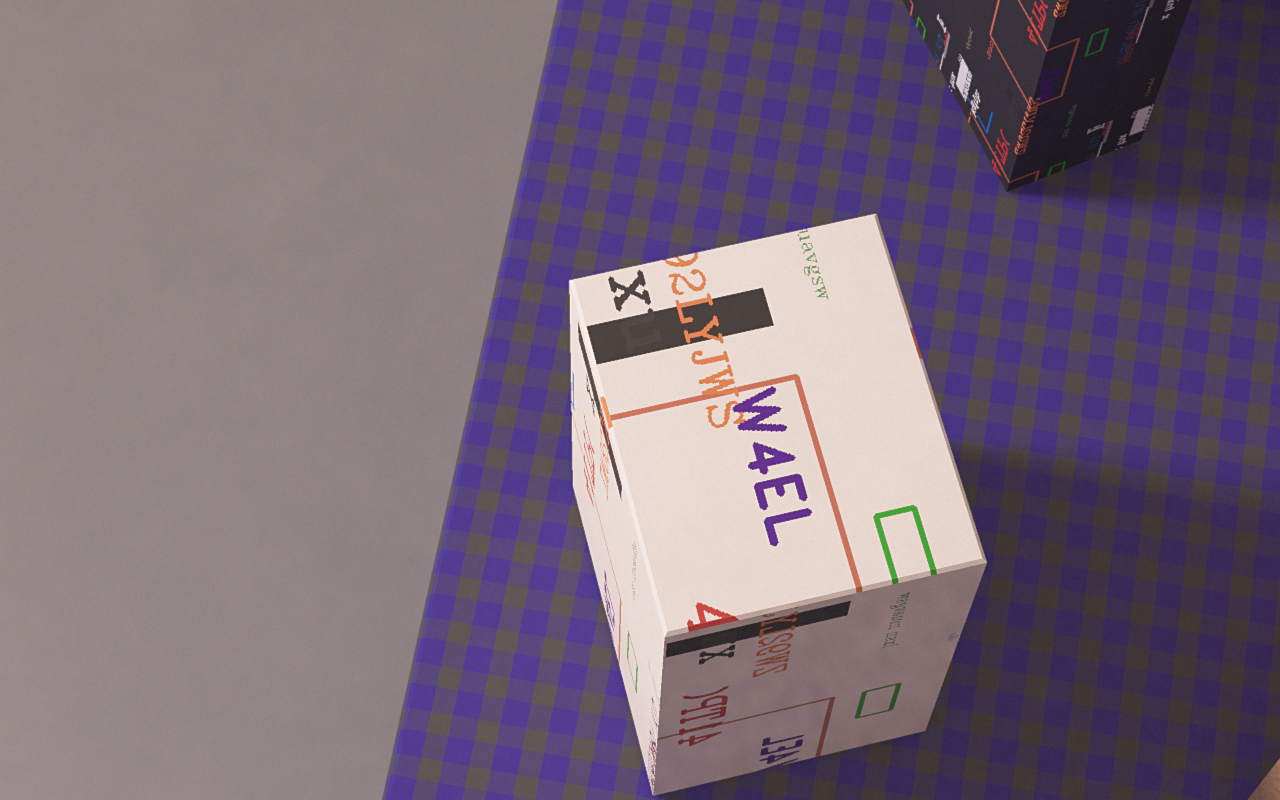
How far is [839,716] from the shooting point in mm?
630

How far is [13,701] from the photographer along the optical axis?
1529 mm

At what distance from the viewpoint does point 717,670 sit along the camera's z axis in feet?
1.891

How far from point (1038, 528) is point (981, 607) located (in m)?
0.025

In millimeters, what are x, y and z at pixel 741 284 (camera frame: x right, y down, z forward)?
(21, -23, 578)

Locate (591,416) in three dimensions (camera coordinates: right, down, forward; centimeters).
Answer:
(-1.0, 0.3, 59.7)

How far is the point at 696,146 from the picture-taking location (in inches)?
28.35

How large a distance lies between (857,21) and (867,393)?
0.633 ft

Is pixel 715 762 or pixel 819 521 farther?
pixel 715 762

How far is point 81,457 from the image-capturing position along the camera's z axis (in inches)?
62.43

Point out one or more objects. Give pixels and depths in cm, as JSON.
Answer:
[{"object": "box", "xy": [767, 501], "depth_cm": 55.9}]

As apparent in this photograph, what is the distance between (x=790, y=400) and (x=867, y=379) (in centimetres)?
1.6

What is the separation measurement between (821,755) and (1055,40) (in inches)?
6.79

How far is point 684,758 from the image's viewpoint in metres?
0.630

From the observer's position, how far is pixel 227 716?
152.7 centimetres

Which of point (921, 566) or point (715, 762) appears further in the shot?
point (715, 762)

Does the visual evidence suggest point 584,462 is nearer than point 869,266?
No

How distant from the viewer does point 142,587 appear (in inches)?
61.25
